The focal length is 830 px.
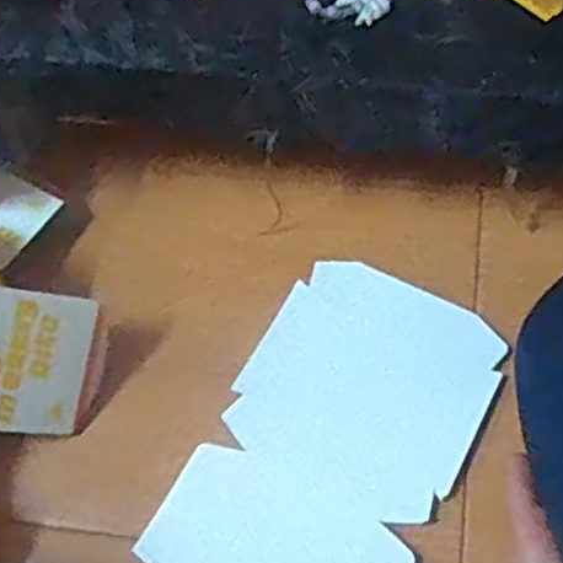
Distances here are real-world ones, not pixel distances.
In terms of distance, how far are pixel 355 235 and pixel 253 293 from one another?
0.337 feet

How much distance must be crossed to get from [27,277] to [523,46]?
1.425 feet

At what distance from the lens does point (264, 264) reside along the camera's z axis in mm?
712

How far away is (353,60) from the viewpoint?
602 mm

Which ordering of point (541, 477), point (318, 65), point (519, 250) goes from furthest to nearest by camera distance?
point (519, 250)
point (318, 65)
point (541, 477)

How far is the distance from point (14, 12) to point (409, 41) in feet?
0.973

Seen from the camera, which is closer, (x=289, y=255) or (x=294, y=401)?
(x=294, y=401)

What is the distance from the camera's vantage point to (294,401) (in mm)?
638

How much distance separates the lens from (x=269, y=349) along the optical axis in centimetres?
65.8

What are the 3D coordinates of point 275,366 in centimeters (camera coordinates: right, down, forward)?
(-0.4, 6.7, 65.1)

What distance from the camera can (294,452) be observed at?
0.621m

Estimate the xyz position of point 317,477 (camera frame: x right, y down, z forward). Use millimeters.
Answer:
(27, 146, 610)

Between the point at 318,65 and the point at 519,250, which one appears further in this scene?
the point at 519,250

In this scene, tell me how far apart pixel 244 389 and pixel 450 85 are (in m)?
0.275

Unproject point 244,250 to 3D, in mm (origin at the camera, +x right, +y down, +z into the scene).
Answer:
(-32, -27, 725)

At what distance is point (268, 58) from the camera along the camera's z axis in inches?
24.15

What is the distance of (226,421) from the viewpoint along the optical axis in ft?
2.088

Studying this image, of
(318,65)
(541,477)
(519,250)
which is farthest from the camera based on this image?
(519,250)

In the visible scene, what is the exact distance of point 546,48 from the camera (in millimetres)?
587

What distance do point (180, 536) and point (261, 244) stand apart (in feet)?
0.844

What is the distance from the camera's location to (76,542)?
23.86 inches

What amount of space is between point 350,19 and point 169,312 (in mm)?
274
